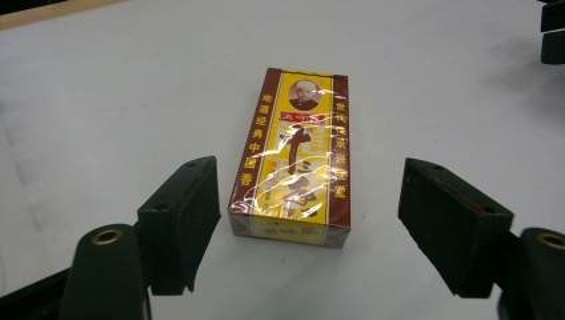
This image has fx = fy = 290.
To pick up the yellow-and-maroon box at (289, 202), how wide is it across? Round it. approximately 6 centimeters
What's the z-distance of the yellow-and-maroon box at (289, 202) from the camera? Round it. approximately 14 centimeters
